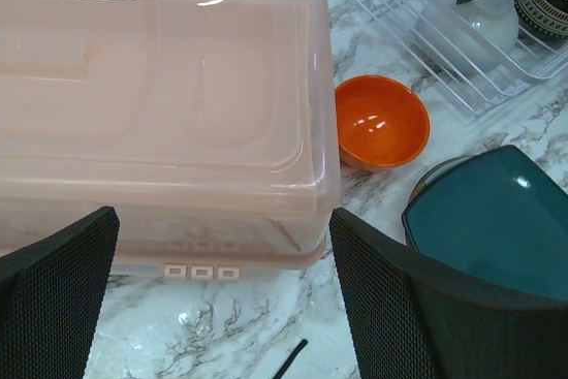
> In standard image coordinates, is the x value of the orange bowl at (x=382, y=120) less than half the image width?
no
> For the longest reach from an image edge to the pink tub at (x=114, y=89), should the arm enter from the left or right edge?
right
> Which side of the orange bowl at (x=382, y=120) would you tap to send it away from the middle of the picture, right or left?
left
